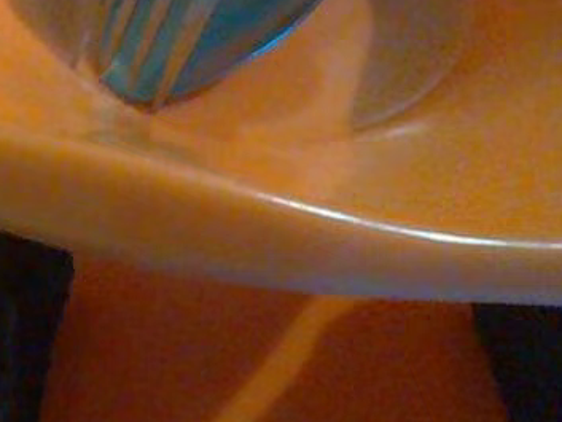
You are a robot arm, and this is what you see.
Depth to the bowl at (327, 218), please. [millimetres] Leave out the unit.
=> 49
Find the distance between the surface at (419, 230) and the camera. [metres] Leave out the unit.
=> 0.051
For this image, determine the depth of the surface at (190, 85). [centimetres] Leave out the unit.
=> 10.3
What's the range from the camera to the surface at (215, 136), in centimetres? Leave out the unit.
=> 10.2
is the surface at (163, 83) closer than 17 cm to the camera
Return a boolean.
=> true
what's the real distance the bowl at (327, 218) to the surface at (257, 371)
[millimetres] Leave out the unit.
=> 49
